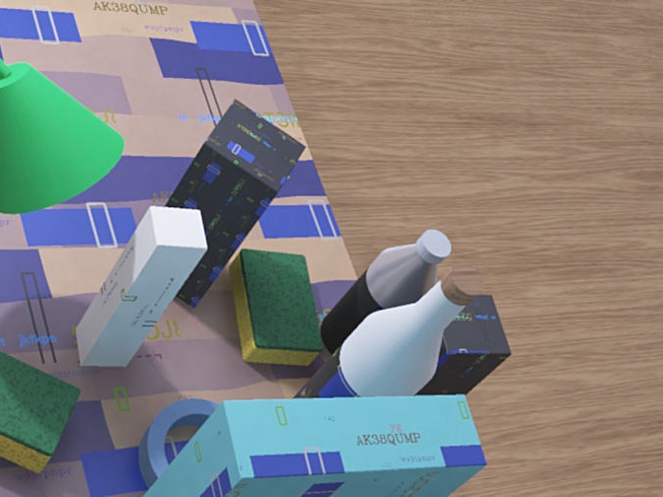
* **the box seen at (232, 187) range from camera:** 3.8 ft
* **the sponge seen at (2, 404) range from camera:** 3.6 ft
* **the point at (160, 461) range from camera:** 3.8 ft
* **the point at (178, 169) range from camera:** 4.5 ft
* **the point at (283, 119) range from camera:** 4.9 ft
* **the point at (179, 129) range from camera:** 4.6 ft
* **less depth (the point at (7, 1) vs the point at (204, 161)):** the point at (204, 161)
